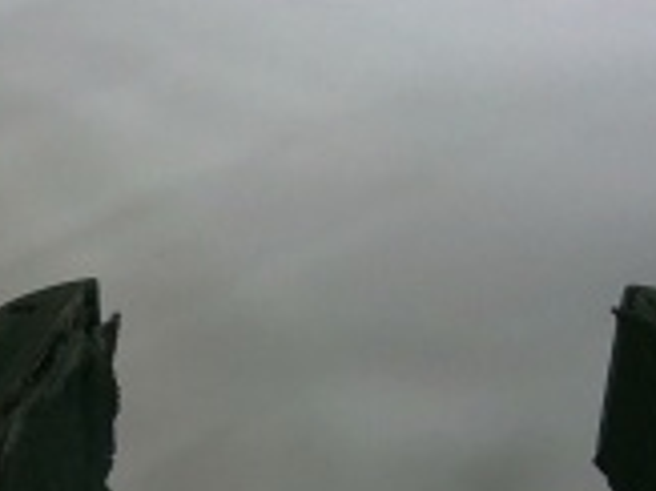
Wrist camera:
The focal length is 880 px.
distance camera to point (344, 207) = 246 mm
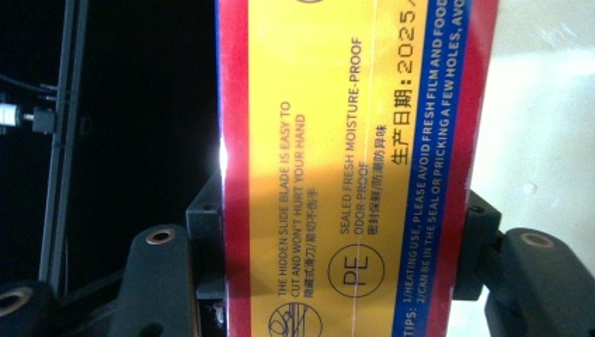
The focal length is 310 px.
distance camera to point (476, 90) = 62 mm
